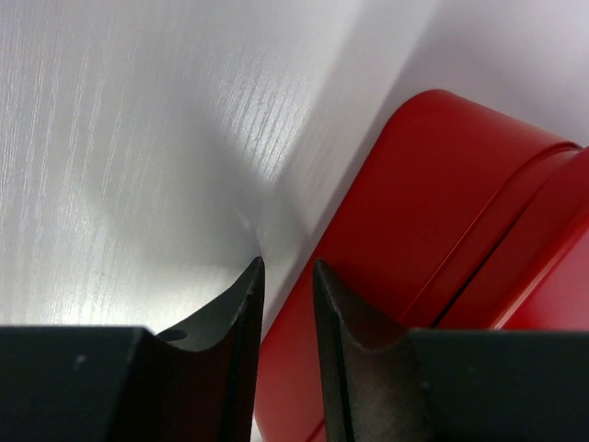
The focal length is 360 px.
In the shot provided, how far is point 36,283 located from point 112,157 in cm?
5.0

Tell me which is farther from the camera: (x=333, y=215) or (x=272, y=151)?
(x=333, y=215)

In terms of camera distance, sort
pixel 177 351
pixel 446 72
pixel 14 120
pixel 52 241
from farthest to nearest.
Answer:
pixel 446 72 → pixel 52 241 → pixel 14 120 → pixel 177 351

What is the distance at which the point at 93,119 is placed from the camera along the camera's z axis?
95 millimetres

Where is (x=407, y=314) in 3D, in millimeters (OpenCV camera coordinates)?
(35, 28, 112)

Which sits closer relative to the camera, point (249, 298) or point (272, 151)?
point (249, 298)

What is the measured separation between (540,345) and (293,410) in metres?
0.135

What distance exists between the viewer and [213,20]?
0.306 feet

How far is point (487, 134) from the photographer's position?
0.107 metres

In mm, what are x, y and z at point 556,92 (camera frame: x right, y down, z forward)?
(121, -61, 166)

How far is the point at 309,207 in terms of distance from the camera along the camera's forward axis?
0.470 ft

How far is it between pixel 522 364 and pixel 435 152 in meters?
0.093

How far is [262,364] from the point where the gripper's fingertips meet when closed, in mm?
53

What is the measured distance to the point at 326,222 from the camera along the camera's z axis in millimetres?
152

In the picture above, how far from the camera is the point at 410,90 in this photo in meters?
0.131

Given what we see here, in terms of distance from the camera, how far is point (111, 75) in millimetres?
91

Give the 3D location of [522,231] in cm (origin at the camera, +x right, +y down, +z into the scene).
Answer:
(5.9, 0.2, 9.3)

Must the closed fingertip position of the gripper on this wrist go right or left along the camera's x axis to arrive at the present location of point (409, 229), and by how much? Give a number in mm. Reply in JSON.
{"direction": "right", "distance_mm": 40}

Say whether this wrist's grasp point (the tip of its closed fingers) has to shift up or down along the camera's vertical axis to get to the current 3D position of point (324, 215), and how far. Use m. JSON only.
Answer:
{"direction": "up", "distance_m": 0.022}

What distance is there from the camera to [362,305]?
0.094m

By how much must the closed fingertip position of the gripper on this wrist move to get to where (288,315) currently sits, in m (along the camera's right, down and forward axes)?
(0.000, 0.023, 0.011)

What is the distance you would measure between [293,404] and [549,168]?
12.6 centimetres

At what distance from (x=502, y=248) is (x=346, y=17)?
0.261 ft

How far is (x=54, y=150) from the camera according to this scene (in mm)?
95

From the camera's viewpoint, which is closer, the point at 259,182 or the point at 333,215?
the point at 259,182

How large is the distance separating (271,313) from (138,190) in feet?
0.285

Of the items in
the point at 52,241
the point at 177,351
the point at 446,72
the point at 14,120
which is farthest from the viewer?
the point at 446,72
